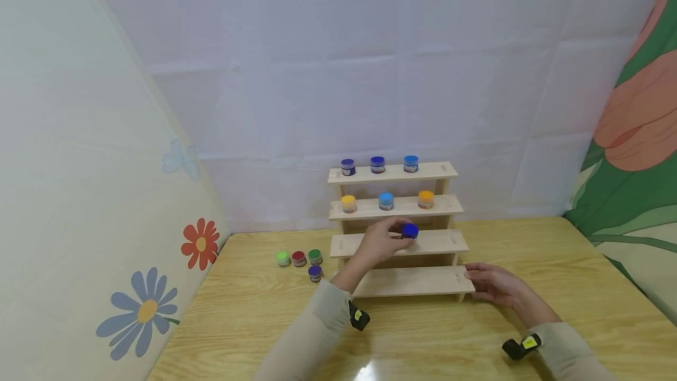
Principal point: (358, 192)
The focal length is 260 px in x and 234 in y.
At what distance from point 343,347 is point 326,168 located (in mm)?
425

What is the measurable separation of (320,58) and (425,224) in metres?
0.52

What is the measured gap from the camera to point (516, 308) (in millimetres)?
488

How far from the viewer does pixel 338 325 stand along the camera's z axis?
1.307 feet

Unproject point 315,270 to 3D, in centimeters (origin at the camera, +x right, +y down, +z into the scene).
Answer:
(-10.5, 21.0, 62.3)

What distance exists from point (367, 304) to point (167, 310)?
0.42 meters

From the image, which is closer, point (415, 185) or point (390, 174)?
point (390, 174)

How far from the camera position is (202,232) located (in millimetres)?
672

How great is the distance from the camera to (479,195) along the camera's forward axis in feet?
2.31

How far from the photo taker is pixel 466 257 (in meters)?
0.65

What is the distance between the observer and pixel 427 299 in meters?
0.57

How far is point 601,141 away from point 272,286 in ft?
2.93

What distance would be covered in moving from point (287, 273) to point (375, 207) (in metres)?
0.30

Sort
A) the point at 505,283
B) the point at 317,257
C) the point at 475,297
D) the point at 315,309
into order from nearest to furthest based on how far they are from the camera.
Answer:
the point at 315,309, the point at 505,283, the point at 475,297, the point at 317,257

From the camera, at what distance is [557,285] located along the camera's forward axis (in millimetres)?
578

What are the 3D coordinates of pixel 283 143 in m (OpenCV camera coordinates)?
(-0.175, -0.123, 0.604)

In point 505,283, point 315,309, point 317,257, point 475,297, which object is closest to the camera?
point 315,309

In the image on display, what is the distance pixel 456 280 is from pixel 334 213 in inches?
12.19

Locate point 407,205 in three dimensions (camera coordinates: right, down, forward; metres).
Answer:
(0.112, 0.037, 0.590)

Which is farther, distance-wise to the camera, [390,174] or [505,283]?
[390,174]

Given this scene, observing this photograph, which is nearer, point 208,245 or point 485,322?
point 485,322

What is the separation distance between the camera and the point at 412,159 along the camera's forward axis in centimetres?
60.2

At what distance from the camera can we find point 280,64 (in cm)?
50.9
